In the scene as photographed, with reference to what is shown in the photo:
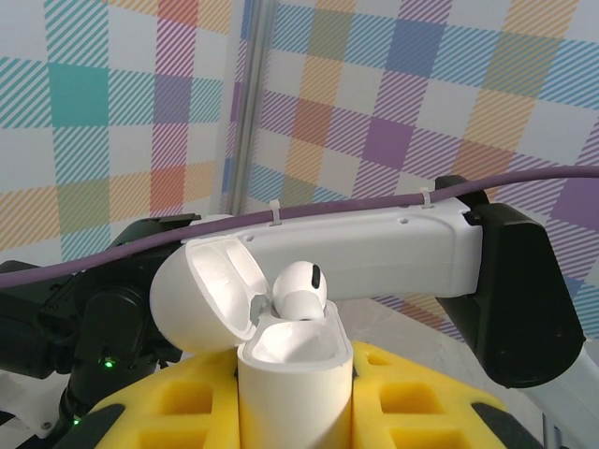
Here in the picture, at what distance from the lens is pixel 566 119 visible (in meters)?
0.574

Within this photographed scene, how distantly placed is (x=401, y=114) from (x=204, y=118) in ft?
1.329

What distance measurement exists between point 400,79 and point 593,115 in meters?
0.310

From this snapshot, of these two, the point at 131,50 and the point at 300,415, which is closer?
the point at 300,415

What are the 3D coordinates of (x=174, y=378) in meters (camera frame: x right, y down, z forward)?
(-0.024, 0.031, 0.073)

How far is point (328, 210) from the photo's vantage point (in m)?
0.237

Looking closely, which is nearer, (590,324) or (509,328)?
(509,328)

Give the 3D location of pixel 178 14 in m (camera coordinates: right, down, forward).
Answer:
(-0.202, -0.368, 0.634)

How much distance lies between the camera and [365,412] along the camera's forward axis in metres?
0.063

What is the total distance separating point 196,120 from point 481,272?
675 mm

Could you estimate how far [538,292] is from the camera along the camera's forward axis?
206 millimetres

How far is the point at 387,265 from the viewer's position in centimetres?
22.0

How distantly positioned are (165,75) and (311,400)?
70.6 cm

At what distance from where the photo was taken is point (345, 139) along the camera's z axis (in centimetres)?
77.6

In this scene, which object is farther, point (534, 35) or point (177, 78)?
point (177, 78)

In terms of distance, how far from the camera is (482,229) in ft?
0.685

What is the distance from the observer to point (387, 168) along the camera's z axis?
74.5 centimetres

